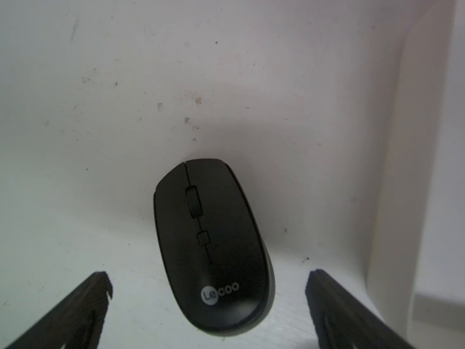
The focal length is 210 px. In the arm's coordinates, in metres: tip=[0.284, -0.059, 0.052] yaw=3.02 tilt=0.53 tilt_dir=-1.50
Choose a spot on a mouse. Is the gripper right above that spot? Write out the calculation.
Mouse: at (213, 249)
Going straight down, the gripper lands at: (214, 260)
Offset right in the image ≈ -0.001 m
Offset up in the image ≈ 0.005 m
Image right, in the arm's axes = (cos(yaw), sin(yaw)) = (cos(3.02), sin(3.02)) = (-0.993, 0.121)
Image up, in the arm's axes = (-sin(yaw), cos(yaw)) = (-0.121, -0.993)
Move = offset right * image right + offset up * image up = -0.001 * (-0.993, 0.121) + 0.005 * (-0.121, -0.993) = (0.000, -0.005) m
Target = tip + move = (0.284, -0.059) + (0.000, -0.005) = (0.284, -0.064) m
Length of the move = sqrt(0.000^2 + (-0.005)^2) = 0.005 m
Lined up (within 0.02 m)? 0.005 < 0.02, so yes
